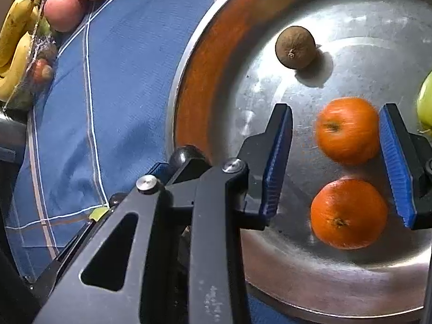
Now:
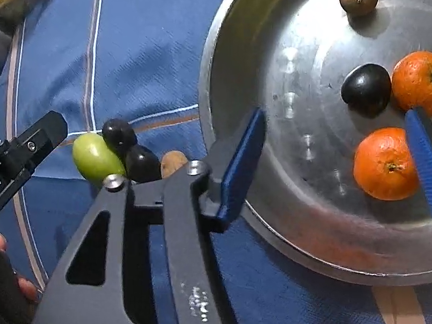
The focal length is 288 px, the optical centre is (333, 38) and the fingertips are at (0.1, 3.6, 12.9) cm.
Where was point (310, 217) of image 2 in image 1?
[287, 269]
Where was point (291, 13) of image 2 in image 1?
[241, 76]
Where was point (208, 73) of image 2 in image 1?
[173, 147]
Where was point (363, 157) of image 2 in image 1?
[315, 214]
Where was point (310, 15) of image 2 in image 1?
[258, 74]
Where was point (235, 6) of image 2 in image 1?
[186, 79]
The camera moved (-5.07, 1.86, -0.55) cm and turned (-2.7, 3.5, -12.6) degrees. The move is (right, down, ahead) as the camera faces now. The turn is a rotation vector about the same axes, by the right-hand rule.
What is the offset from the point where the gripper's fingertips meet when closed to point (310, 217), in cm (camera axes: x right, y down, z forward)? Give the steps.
Same point in image 1: (287, 269)
Lens distortion: too large to triangulate
Depth ≈ 13.9 cm
Right of the camera ≈ -1.3 cm
Down from the camera ≈ 10.1 cm
From the fingertips = (right, down, depth) - fingertips = (-1.3, 10.1, 13.9) - (0.1, 3.6, 12.9) = (-1.4, 6.5, 1.0) cm
Between the fingers? no
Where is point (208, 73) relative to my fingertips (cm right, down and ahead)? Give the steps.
Same point in image 1: (173, 147)
Lens distortion: too large to triangulate
Depth ≈ 15.1 cm
Right of the camera ≈ -7.1 cm
Down from the camera ≈ 2.0 cm
From the fingertips = (right, down, depth) - fingertips = (-7.1, 2.0, 15.1) - (0.1, 3.6, 12.9) = (-7.2, -1.6, 2.2) cm
Between the fingers? no
